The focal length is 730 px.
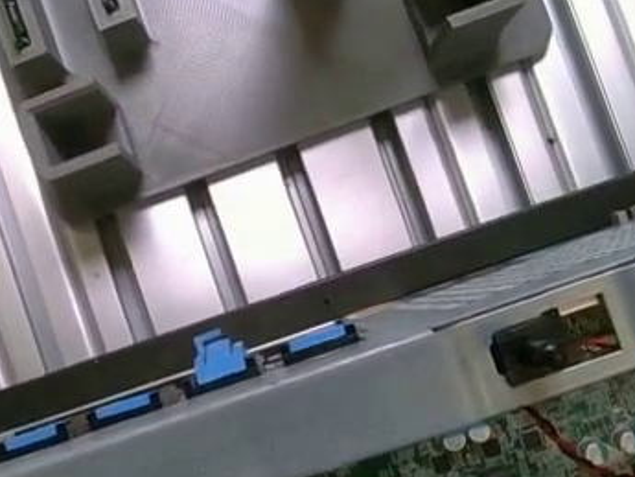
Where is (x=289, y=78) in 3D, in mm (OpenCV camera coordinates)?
(-12, -63, 294)

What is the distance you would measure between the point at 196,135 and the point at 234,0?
0.056 m

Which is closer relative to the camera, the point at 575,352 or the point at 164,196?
the point at 575,352

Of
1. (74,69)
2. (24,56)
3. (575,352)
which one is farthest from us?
(74,69)

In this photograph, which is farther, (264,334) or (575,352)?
(264,334)

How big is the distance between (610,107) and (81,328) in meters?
0.228

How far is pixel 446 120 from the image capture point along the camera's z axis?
30.2cm

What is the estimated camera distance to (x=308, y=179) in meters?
0.296

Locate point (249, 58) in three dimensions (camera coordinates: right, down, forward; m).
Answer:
(-0.028, -0.071, 0.293)

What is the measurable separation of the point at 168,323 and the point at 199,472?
0.176 m

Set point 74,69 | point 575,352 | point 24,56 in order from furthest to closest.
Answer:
point 74,69, point 24,56, point 575,352

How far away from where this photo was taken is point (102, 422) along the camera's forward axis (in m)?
0.134

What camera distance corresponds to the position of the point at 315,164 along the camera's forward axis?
297 mm

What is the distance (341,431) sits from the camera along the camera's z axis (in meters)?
0.117

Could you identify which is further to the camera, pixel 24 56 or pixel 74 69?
pixel 74 69

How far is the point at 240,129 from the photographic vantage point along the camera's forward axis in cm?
29.2

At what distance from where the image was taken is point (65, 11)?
0.946 ft

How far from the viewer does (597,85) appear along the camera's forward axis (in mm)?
306

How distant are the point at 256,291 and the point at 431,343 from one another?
17.5 cm

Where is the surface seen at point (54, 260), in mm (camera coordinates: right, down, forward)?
(-108, 9, 287)

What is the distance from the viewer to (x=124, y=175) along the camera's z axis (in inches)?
10.62

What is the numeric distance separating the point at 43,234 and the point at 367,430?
0.212 metres

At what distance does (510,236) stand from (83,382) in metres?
0.171
